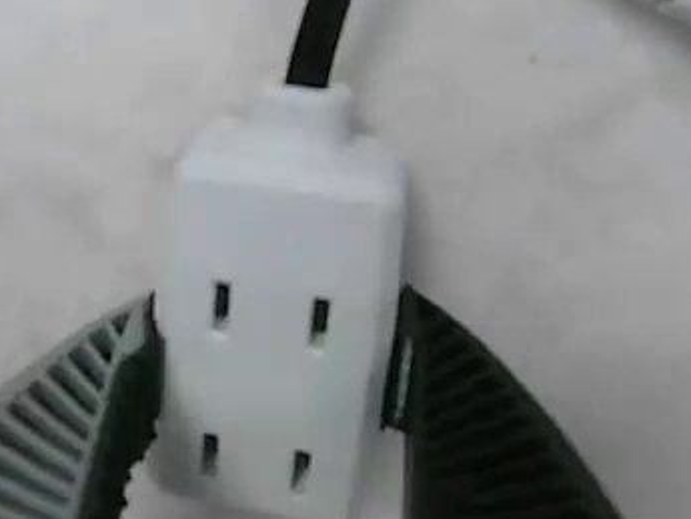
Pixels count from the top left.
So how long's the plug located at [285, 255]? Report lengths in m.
about 0.054 meters

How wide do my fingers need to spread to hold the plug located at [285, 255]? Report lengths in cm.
about 2.8 centimeters

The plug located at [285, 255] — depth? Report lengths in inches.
about 4.2 inches

